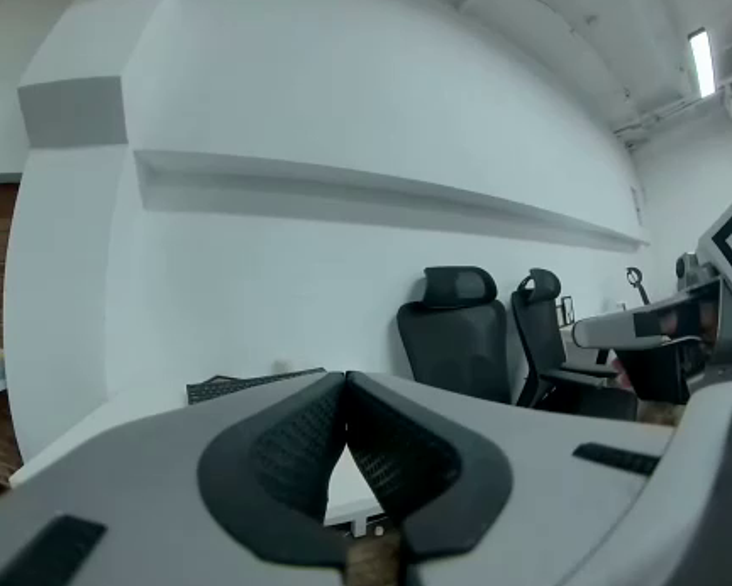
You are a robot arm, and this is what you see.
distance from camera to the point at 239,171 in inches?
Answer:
About 31.3 inches
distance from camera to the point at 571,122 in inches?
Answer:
About 70.4 inches
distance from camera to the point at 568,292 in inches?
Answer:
About 67.6 inches
